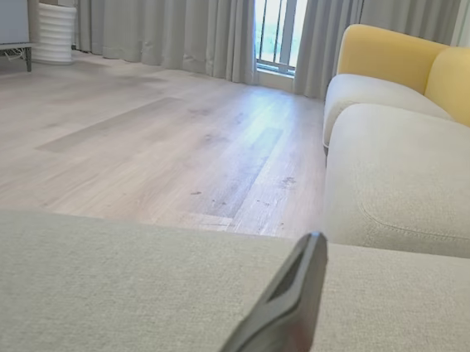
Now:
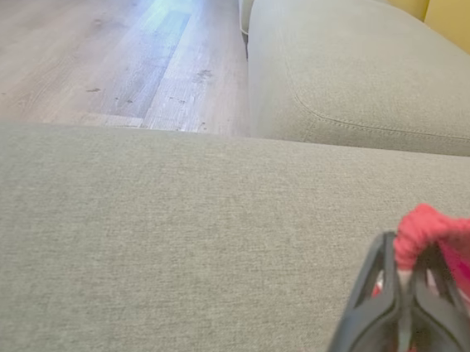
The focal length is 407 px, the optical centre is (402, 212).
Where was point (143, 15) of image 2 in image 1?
[244, 131]
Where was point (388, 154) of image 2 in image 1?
[435, 260]
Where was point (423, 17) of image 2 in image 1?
out of view
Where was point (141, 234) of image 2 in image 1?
[216, 322]
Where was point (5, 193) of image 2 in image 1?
[122, 282]
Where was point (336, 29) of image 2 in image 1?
[402, 145]
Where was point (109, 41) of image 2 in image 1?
[214, 153]
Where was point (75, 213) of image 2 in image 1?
[170, 301]
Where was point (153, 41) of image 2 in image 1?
[249, 153]
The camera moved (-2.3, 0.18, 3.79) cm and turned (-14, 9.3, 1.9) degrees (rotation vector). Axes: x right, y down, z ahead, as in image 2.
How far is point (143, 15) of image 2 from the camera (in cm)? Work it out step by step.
In image 1: (244, 131)
Lens distortion: too large to triangulate
Depth ~ 174.5 cm
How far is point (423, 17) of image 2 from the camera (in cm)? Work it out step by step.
In image 1: out of view, so can't triangulate
Depth ~ 160.2 cm
